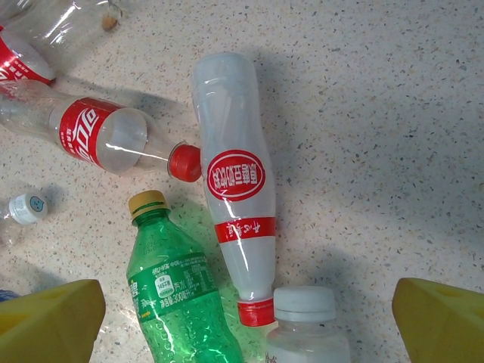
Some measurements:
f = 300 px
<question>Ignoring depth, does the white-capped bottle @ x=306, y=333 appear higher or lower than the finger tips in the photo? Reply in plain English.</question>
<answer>The white-capped bottle @ x=306, y=333 is lower in the photo.</answer>
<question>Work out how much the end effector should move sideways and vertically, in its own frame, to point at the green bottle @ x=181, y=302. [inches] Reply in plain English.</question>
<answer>The in-plane displacement from the gripper axis to the green bottle @ x=181, y=302 amounts to 1.7 inches left and 3.4 inches down.</answer>
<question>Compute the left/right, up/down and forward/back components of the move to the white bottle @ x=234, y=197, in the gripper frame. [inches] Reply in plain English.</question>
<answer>The hand-frame displacement from the fingertips to the white bottle @ x=234, y=197 is 0.3 inches left, 1.1 inches down and 4.5 inches forward.</answer>
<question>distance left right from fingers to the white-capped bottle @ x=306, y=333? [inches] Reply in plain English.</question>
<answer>Measured left/right from the fingertips, the white-capped bottle @ x=306, y=333 sits 1.4 inches right.</answer>
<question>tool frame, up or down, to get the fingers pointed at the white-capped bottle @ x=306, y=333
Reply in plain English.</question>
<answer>For pointing at the white-capped bottle @ x=306, y=333, the required vertical shift in the gripper frame is down.</answer>
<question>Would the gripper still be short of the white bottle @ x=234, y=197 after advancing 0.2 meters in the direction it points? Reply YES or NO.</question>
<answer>NO</answer>
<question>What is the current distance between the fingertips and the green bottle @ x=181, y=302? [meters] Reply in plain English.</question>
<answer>Measured at the fingertips, my distance to the green bottle @ x=181, y=302 is 0.120 meters.</answer>
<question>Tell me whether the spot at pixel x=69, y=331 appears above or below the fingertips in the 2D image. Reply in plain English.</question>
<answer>The spot at pixel x=69, y=331 appears below the fingertips in the 2D image.</answer>
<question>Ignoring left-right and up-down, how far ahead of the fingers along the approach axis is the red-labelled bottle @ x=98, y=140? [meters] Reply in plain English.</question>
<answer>The along-axis distance from the fingertips to the red-labelled bottle @ x=98, y=140 works out to 0.166 meters.</answer>
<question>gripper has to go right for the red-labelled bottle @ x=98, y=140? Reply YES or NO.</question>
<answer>NO</answer>
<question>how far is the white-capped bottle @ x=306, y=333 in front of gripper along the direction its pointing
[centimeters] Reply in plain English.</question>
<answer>Moving straight along its axis, the tool tip reaches the level of the white-capped bottle @ x=306, y=333 after 5.0 centimeters.</answer>
